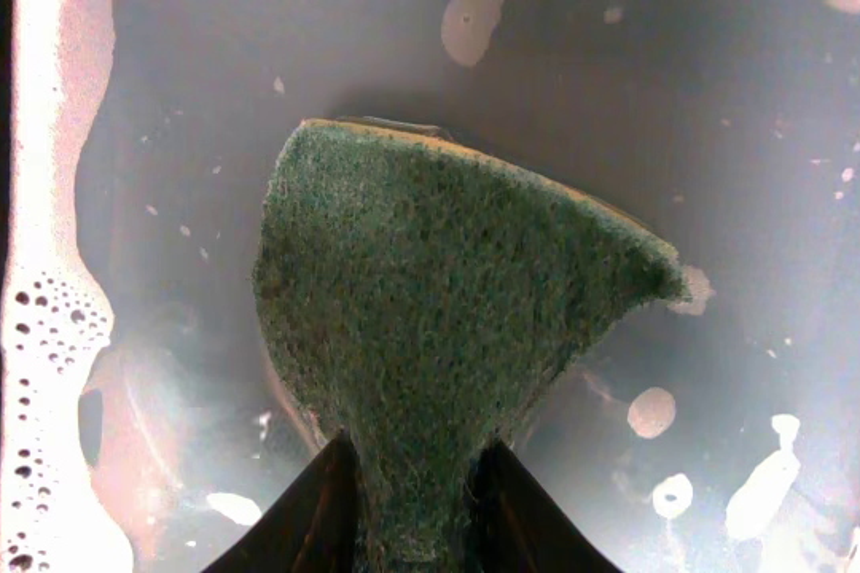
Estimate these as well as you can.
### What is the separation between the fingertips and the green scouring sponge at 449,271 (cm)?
4.1

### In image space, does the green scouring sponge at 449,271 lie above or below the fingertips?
above

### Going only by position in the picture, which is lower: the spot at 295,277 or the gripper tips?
the gripper tips

